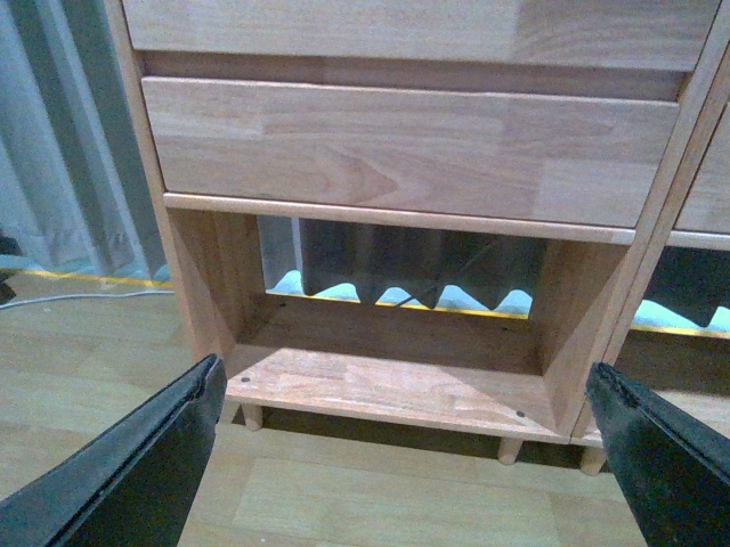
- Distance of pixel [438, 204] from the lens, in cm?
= 51
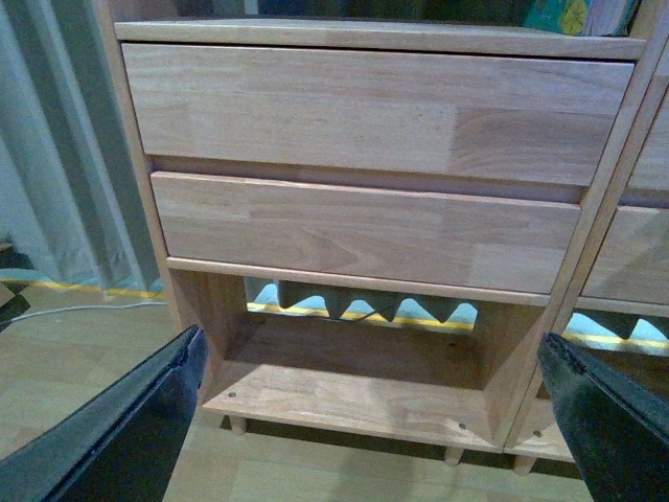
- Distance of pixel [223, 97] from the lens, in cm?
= 48
